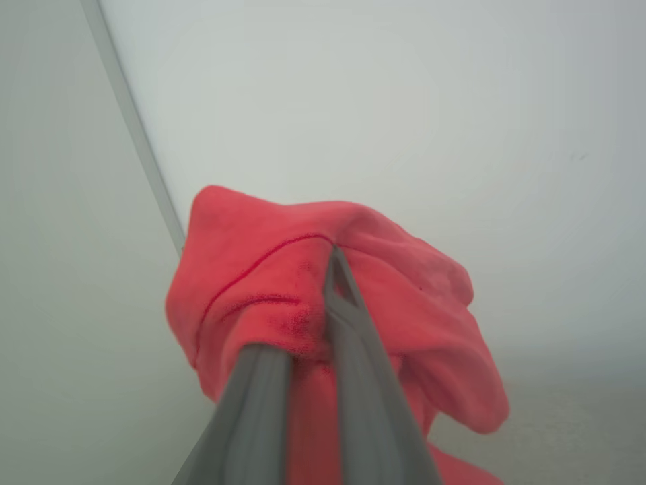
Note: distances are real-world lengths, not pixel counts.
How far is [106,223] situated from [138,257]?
0.278ft

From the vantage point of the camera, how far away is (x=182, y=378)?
691mm

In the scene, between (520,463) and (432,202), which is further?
(432,202)

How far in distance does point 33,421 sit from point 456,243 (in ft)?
2.144

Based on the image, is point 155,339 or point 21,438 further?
point 155,339

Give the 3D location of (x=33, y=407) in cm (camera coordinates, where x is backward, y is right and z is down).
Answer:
(-43.8, -39.2, 22.5)

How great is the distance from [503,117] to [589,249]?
0.231 m

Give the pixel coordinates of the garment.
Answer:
(277, 269)

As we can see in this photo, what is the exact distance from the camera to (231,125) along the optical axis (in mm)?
552

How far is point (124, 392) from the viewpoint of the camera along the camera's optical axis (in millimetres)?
567

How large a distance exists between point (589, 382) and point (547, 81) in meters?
0.501

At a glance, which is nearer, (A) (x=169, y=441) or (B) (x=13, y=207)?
(B) (x=13, y=207)

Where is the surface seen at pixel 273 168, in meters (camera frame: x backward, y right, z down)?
(-0.562, -0.085, -0.128)

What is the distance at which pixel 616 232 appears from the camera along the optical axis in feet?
1.428

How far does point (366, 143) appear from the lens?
0.494 m

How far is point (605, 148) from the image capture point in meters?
0.399

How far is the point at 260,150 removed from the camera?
1.821 ft

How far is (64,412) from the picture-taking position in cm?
47.4
